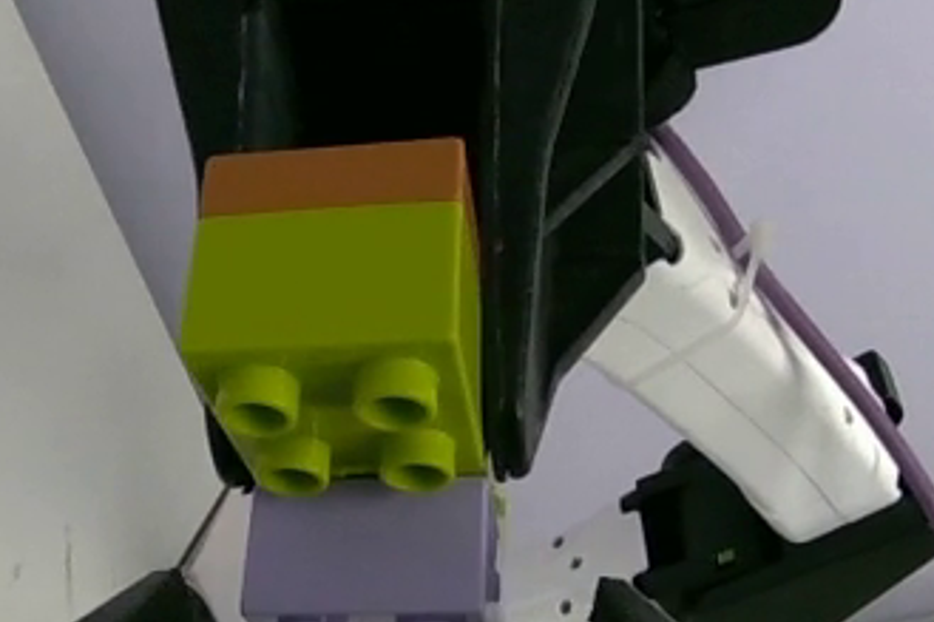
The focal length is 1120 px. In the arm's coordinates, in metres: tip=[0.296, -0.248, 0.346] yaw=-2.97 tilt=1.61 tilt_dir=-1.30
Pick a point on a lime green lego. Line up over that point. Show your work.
Lime green lego: at (333, 322)
Where the gripper would land: (383, 590)
Offset right in the image ≈ -0.042 m
Offset up in the image ≈ 0.002 m
Image right, in the arm's axes = (cos(yaw), sin(yaw)) = (cos(-2.97), sin(-2.97)) = (-0.985, -0.171)
Image up, in the arm's axes = (-sin(yaw), cos(yaw)) = (0.171, -0.985)
Move = offset right × image right + offset up × image up = -0.042 × (-0.985, -0.171) + 0.002 × (0.171, -0.985) = (0.042, 0.005) m
Goal = tip + move = (0.296, -0.248) + (0.042, 0.005) = (0.338, -0.243) m
Length of the move = √(0.042² + 0.005²) = 0.042 m
Lined up to begin with (within 0.02 m)? 0.042 ≥ 0.02, so no
